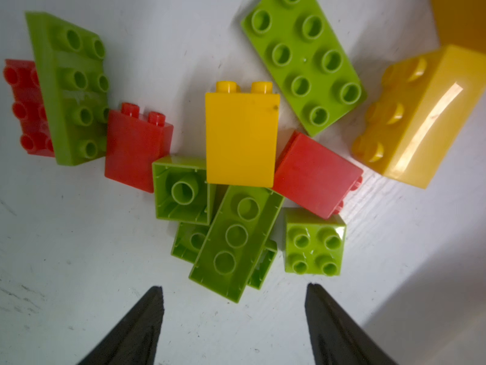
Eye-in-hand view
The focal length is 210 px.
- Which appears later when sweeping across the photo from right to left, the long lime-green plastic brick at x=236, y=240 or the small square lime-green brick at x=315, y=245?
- The long lime-green plastic brick
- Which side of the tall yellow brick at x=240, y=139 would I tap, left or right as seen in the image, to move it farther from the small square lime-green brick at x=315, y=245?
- Right
